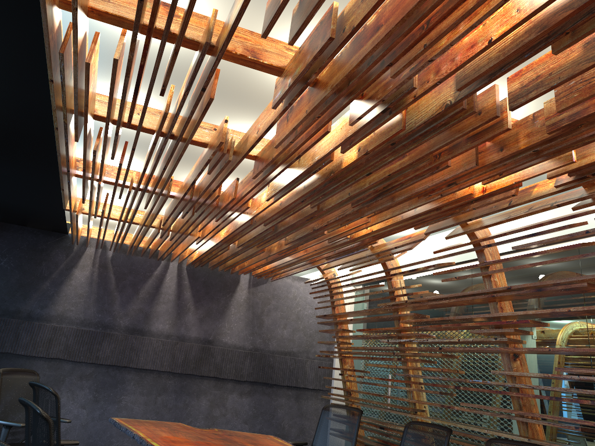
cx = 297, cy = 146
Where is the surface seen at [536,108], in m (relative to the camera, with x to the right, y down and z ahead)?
(1.83, -0.29, 3.91)

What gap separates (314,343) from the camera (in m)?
8.88

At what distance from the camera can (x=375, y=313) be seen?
6416 mm

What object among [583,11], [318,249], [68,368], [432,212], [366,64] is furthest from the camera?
[68,368]

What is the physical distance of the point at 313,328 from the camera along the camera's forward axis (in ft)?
29.4

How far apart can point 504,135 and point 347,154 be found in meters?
1.06

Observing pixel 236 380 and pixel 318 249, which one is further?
pixel 236 380

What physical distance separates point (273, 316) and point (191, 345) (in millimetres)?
1465

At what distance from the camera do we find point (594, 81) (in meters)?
2.50

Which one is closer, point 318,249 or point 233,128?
point 233,128

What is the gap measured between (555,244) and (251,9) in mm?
4258

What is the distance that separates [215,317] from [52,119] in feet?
18.1

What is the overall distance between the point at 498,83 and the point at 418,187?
3.20 feet

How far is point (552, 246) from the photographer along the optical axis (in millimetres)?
5493

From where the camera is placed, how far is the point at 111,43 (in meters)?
3.77

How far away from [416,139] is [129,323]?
252 inches

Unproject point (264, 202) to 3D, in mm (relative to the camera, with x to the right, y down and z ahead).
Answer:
(-318, 540, 4933)

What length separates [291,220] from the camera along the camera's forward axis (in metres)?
5.35

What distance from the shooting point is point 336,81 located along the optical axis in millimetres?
2700

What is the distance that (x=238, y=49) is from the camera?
2.85 metres

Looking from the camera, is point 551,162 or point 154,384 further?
point 154,384

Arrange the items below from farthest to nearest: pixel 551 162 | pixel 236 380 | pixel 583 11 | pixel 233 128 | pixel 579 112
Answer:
pixel 236 380 → pixel 233 128 → pixel 551 162 → pixel 579 112 → pixel 583 11

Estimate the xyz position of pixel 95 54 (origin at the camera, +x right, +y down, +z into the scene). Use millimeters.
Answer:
(-1154, -528, 2913)
